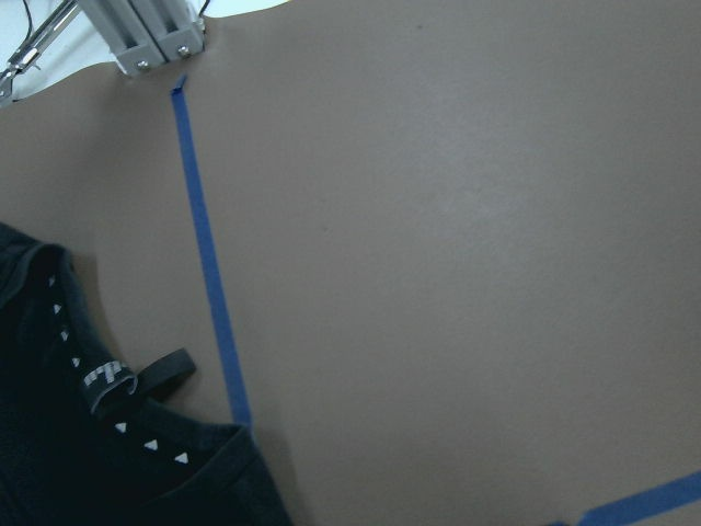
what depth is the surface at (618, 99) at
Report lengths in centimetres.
About 31.2 cm.
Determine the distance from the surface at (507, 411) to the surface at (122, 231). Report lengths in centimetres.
I get 26.0 cm.
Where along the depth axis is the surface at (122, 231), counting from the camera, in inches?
13.1 in or so.
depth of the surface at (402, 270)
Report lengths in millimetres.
Somewhere near 286 mm.
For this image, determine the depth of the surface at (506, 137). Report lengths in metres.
Maybe 0.314 m.
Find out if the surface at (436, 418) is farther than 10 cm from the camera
yes
